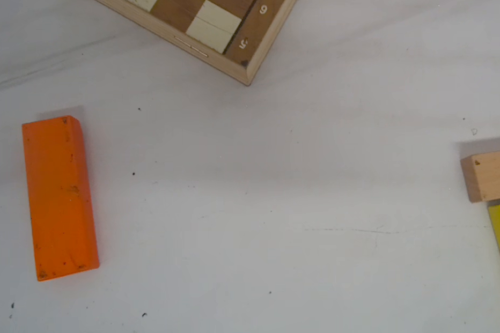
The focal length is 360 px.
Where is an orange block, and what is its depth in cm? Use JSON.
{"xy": [53, 138], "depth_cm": 21.8}
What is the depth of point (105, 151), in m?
0.23
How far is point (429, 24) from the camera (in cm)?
26.8
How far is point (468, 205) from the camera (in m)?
0.24
